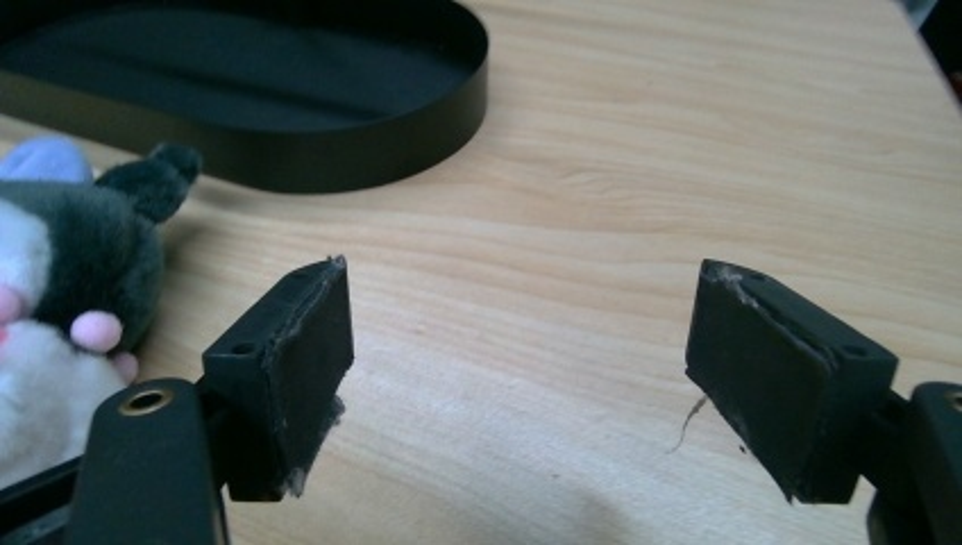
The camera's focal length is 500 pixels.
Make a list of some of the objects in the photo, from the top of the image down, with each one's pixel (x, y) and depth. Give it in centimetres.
1. black oval tray: [287, 96], 25.4 cm
2. gray and white plush toy: [82, 255], 12.4 cm

